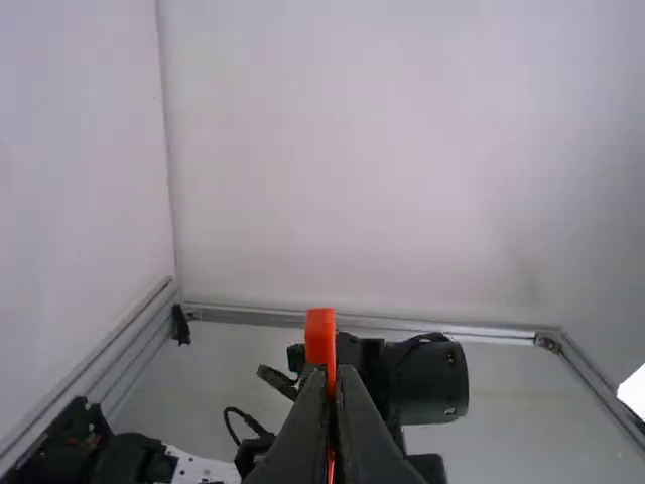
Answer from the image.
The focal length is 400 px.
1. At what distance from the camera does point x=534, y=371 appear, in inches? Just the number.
36.4
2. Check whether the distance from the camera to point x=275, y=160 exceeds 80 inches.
Nope
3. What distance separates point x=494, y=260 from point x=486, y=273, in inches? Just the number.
1.5
